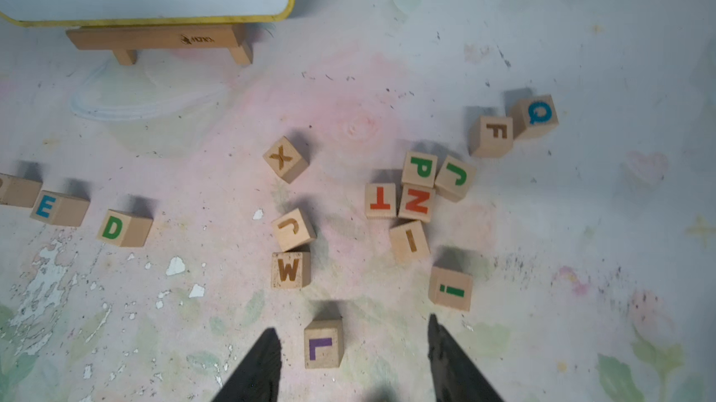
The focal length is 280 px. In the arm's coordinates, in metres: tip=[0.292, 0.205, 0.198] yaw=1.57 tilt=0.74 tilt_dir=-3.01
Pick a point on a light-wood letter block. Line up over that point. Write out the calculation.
Light-wood letter block: at (533, 113)
Going straight down, the gripper lands at: (369, 285)
Offset right in the image ≈ 0.158 m
Offset up in the image ≈ 0.150 m
Image right, in the arm's axes = (cos(yaw), sin(yaw)) = (cos(1.57), sin(1.57)) = (0.001, 1.000)
Image up, in the arm's axes = (-sin(yaw), cos(yaw)) = (-1.000, 0.001)
Move = offset right * image right + offset up * image up = 0.158 * (0.001, 1.000) + 0.150 * (-1.000, 0.001) = (-0.150, 0.158) m
New position = tip + move = (0.292, 0.205) + (-0.150, 0.158) = (0.142, 0.363) m
Distance to move = sqrt((-0.150)^2 + 0.158^2) = 0.218 m
Lined up to begin with (within 0.02 m)? 0.218 >= 0.02, so no
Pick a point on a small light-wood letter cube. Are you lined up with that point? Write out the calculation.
Small light-wood letter cube: at (294, 232)
Going straight down, the gripper lands at: (369, 285)
Offset right in the image ≈ -0.069 m
Offset up in the image ≈ 0.045 m
Image right, in the arm's axes = (cos(yaw), sin(yaw)) = (cos(1.57), sin(1.57)) = (0.001, 1.000)
Image up, in the arm's axes = (-sin(yaw), cos(yaw)) = (-1.000, 0.001)
Move = offset right * image right + offset up * image up = -0.069 * (0.001, 1.000) + 0.045 * (-1.000, 0.001) = (-0.045, -0.069) m
New position = tip + move = (0.292, 0.205) + (-0.045, -0.069) = (0.247, 0.136) m
Distance to move = sqrt((-0.045)^2 + (-0.069)^2) = 0.082 m
Lined up (within 0.02 m)? 0.082 >= 0.02, so no
